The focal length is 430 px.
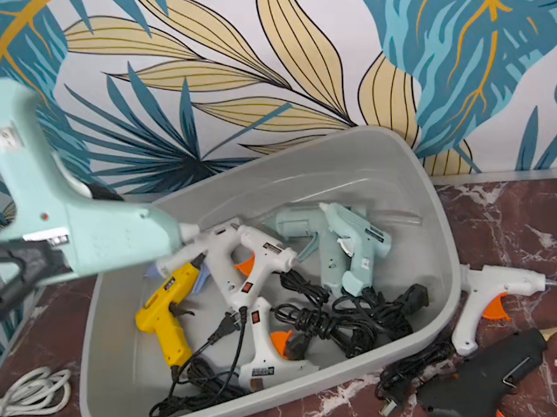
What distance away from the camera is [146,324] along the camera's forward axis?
64.0 cm

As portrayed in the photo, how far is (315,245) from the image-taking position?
0.604 m

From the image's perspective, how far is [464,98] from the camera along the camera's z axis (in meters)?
0.544

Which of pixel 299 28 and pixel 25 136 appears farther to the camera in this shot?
pixel 299 28

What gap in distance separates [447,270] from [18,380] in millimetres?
593

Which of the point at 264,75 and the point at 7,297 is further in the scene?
the point at 264,75

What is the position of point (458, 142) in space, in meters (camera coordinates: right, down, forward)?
(0.267, -0.091, 0.600)

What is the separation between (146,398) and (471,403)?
0.409 meters

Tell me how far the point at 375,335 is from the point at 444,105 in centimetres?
30.2

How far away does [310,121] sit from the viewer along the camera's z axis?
647mm

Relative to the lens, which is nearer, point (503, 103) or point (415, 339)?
point (415, 339)

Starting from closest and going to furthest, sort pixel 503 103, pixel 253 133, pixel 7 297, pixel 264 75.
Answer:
pixel 7 297 < pixel 503 103 < pixel 264 75 < pixel 253 133

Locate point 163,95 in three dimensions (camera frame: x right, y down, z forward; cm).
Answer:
(-16.6, -16.0, 68.5)

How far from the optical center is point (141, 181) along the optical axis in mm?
875

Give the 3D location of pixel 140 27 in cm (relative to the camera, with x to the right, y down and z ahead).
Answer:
(-17.6, -22.4, 60.5)

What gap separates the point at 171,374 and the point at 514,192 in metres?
0.523

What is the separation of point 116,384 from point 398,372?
14.16 inches

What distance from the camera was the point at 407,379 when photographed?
46.3 cm

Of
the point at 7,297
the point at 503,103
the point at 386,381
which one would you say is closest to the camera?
the point at 7,297

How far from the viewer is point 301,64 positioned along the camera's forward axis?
1.897 feet

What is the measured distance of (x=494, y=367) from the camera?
16.66 inches

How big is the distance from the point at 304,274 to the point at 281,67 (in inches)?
10.60

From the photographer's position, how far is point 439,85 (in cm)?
54.2
